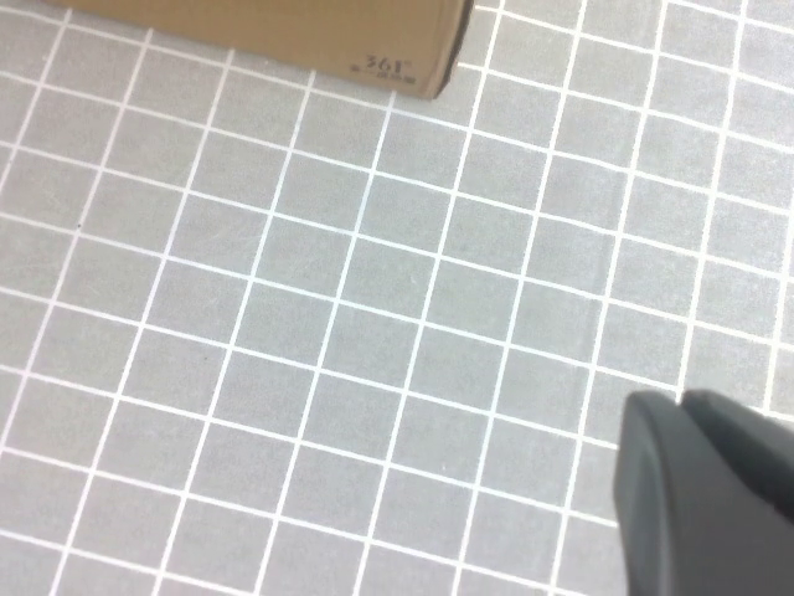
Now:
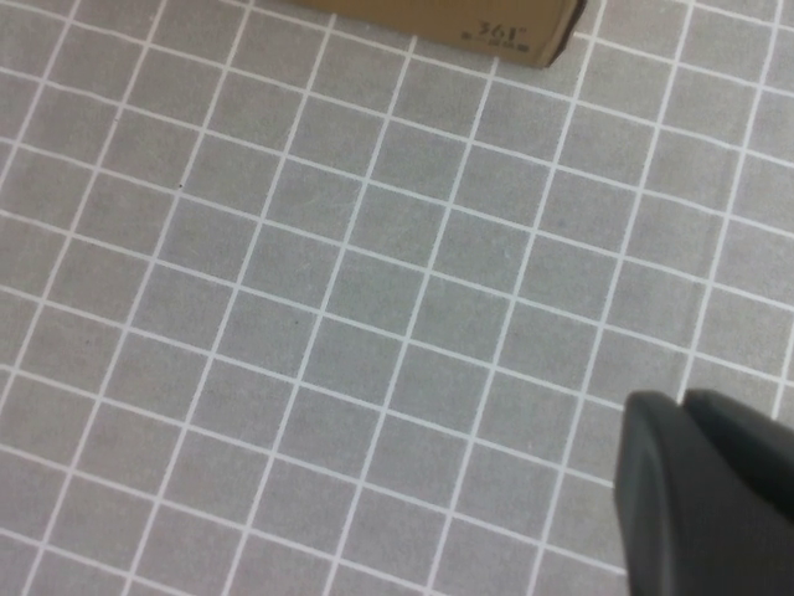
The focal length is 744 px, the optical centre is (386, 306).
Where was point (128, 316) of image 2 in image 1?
[28, 361]
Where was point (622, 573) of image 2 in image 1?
[543, 585]
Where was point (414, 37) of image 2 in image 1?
[313, 72]
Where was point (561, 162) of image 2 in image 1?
[461, 188]
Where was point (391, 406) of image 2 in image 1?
[305, 437]
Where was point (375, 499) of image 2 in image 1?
[292, 532]
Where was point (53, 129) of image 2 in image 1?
out of view
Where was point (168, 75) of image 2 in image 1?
[63, 114]
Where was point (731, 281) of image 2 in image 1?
[626, 296]
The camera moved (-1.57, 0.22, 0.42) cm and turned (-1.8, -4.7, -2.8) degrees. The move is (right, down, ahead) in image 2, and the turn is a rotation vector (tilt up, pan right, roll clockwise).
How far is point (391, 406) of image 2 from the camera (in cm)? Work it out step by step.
In image 1: (305, 437)
Lens distortion: small
Without the rotation = (305, 437) rotated by (1.8, 4.7, 2.8) degrees = (361, 410)
Shift in x = 361 − 391 = -30 px
Pixels from centre = 361 − 386 = -25 px
Depth = (focal length × move right − pixels from centre × move ahead) / shift = (744 × (-1.57) − (-25) × 0.42) / (-30) = (-1168.08 − (-10.5)) / (-30) = -1157.58 / (-30) = 38.6 cm
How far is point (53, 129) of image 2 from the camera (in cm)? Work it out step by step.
In image 1: out of view, so can't triangulate
Estimated depth ≈ 42.3 cm
